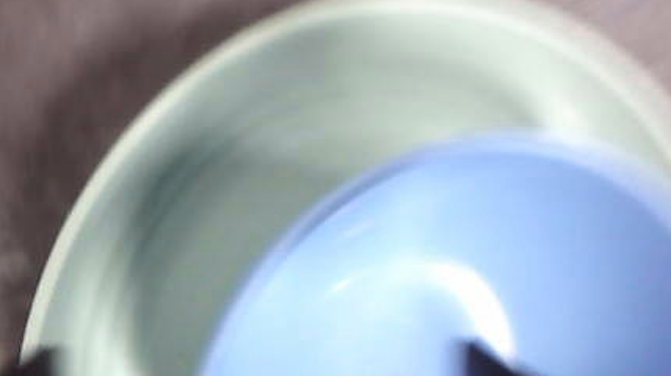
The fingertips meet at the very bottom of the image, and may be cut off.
1. From the wrist camera view, how far is the plate at column 355, row 79 from the fingertips?
A. 8.5cm B. 16.7cm C. 4.3cm D. 32.8cm
A. 8.5cm
2. How big is the sideways gap from the hand to the blue bowl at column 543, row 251, and which way?
A. right by 7.1cm B. left by 7.1cm
A. right by 7.1cm
3. In the approach direction, what's the distance between the fingertips and the blue bowl?
A. 23.7cm B. 6.1cm C. 9.6cm D. 15.1cm
B. 6.1cm
